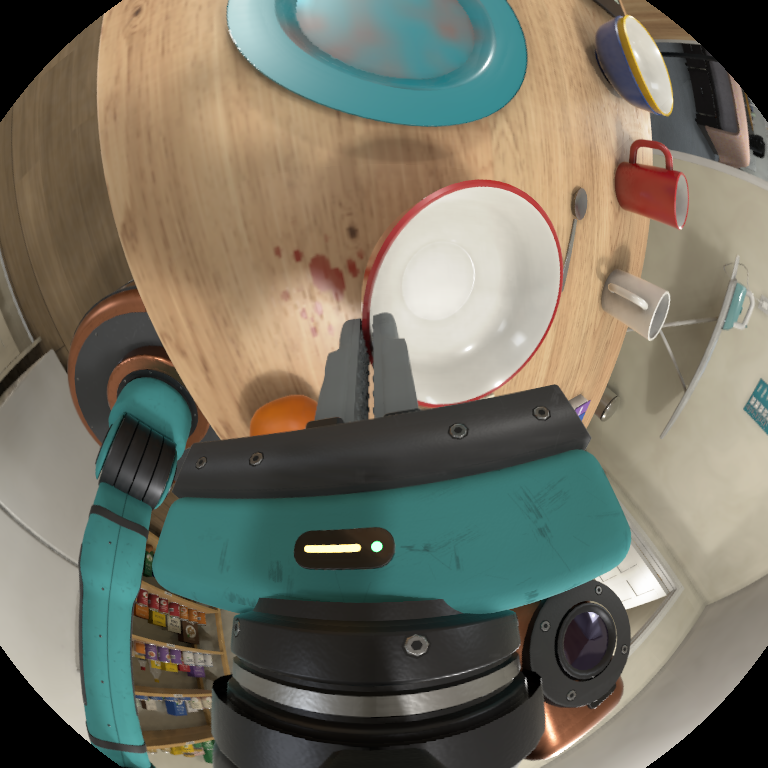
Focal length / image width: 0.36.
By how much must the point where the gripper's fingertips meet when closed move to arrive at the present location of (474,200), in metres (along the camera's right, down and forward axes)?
(0.061, -0.082, -0.013)

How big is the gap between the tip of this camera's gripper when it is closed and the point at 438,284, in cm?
7.7

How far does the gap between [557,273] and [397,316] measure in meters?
0.119

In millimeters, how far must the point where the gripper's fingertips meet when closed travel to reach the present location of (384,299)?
39

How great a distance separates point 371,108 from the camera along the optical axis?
0.389 feet

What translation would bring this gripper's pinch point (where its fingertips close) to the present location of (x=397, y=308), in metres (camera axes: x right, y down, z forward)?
(0.016, -0.024, 0.039)

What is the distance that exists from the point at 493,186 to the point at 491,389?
5.49 inches

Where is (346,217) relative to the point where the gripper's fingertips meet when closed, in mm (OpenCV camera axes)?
(-20, -93, 28)

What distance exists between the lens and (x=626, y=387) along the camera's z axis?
165.5 centimetres

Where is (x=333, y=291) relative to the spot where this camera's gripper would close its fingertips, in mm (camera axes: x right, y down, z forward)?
(-32, -44, 58)

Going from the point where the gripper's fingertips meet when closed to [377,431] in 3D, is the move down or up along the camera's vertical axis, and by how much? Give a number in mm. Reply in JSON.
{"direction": "down", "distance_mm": 39}

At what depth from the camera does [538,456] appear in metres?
0.051

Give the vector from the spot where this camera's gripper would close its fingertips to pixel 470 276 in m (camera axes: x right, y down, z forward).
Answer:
(0.073, -0.054, 0.047)

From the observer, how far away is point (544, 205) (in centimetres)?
21.4

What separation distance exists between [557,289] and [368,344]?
142 millimetres

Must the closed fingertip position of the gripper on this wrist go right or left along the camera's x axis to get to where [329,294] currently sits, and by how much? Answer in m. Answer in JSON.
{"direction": "left", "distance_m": 0.036}

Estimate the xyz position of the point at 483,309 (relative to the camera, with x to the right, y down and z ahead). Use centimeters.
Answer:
(8.0, -6.0, 21.0)

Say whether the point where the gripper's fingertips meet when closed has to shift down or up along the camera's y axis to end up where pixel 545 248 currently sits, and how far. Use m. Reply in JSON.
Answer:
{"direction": "up", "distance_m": 0.063}

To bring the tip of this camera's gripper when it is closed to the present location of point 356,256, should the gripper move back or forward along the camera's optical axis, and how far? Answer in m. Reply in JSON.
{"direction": "forward", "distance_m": 0.048}

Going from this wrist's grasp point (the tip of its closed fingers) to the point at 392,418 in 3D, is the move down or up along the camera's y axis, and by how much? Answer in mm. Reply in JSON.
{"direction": "down", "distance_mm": 37}
